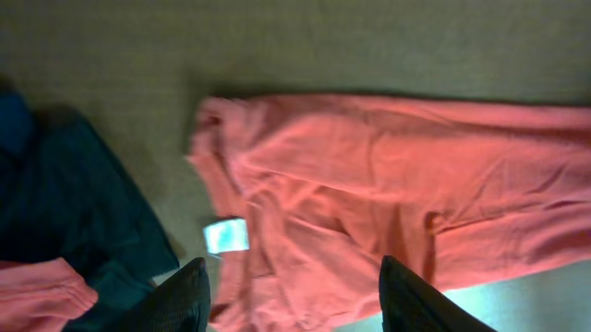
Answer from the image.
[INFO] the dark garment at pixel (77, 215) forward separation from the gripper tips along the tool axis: 0.14 m
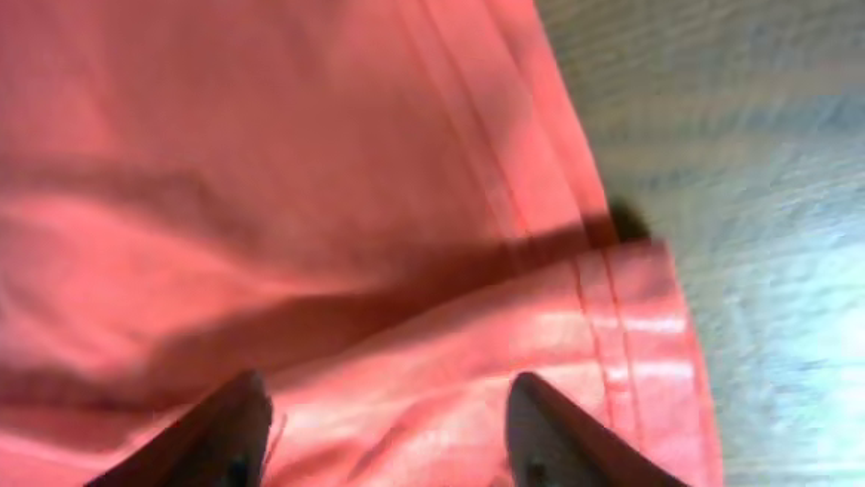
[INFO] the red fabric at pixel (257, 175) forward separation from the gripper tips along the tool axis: 0.07 m
